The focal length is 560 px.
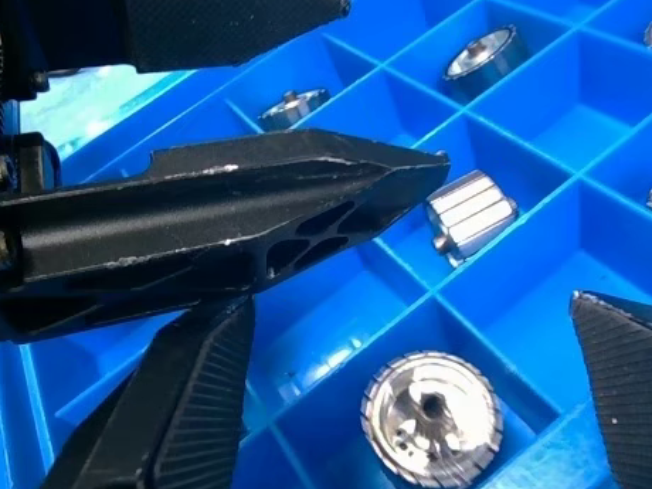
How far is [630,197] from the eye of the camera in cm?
17.1

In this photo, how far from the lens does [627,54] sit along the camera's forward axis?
0.602 feet

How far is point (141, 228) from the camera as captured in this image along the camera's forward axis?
0.275 feet

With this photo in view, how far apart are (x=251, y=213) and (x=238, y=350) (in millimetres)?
22

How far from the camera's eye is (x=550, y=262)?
0.17 metres

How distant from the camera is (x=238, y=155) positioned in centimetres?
8.9

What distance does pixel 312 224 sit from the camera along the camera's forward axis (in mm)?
97

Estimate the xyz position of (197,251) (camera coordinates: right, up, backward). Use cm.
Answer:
(-1.9, -0.1, -8.4)

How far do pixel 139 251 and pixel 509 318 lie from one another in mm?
125

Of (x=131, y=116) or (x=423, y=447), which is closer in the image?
(x=423, y=447)

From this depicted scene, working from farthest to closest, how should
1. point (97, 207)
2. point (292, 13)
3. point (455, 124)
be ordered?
point (455, 124) > point (292, 13) > point (97, 207)

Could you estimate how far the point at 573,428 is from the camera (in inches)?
3.95

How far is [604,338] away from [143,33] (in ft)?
0.35

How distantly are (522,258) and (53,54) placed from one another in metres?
0.13

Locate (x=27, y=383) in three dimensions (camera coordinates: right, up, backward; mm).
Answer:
(-82, -38, -157)

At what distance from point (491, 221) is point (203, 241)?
118 millimetres

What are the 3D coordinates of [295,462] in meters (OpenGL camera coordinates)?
(-0.008, -0.054, -0.139)

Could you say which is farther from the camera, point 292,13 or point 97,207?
point 292,13

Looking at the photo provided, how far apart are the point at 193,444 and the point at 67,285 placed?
1.20 inches

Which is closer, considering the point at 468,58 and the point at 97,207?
the point at 97,207

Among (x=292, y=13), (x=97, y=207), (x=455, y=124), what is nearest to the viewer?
(x=97, y=207)

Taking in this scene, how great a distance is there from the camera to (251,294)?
98 mm

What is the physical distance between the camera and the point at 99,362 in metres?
0.20
